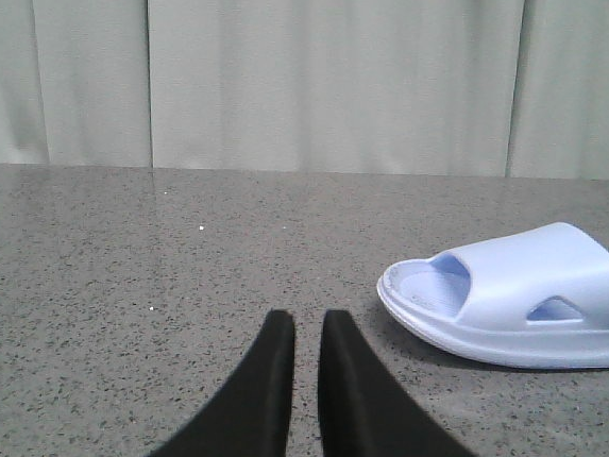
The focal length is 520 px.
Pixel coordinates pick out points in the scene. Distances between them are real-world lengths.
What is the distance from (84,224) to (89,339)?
0.594ft

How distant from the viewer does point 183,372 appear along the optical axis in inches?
10.93

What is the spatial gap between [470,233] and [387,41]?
0.844 ft

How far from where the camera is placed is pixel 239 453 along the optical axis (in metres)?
0.066

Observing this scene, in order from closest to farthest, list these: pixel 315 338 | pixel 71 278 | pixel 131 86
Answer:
1. pixel 315 338
2. pixel 71 278
3. pixel 131 86

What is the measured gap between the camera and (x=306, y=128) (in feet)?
2.076

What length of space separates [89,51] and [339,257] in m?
0.377

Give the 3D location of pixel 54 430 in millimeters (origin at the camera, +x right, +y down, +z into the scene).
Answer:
(-110, 89, 239)

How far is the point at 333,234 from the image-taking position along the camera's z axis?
457mm

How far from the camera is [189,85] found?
587mm

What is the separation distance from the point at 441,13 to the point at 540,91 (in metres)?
0.153

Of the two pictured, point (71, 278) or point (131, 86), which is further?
point (131, 86)

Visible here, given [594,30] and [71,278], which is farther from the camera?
[594,30]

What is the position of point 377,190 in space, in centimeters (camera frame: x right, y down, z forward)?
(8.1, -4.2, 57.6)

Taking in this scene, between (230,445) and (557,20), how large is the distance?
2.127 feet

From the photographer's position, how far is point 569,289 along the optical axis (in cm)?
27.9

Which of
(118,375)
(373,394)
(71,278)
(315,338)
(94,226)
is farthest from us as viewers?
(94,226)

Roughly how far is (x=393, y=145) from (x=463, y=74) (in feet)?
0.376

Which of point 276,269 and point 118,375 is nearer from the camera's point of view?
point 118,375

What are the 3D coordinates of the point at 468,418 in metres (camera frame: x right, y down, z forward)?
(0.077, 0.089, 0.253)

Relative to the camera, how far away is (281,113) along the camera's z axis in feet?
2.013

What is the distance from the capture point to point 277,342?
96mm

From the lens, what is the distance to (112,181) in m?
0.575
